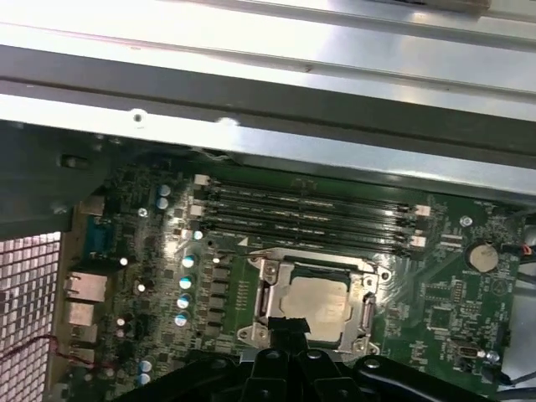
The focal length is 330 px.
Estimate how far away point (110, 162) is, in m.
0.19
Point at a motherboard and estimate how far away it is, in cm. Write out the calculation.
Pixel: (205, 247)
Endpoints: (74, 278), (516, 272)
Size in pixels = sqrt((516 - 74)^2 + (278 - 272)^2) = 442 px
Physical size ≈ 30.5 cm
Distance = focal length * physical size / size in pixels = 330 * 30.5 / 442 = 22.8 cm
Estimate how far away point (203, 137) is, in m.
0.09
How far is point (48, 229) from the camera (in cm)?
18.6
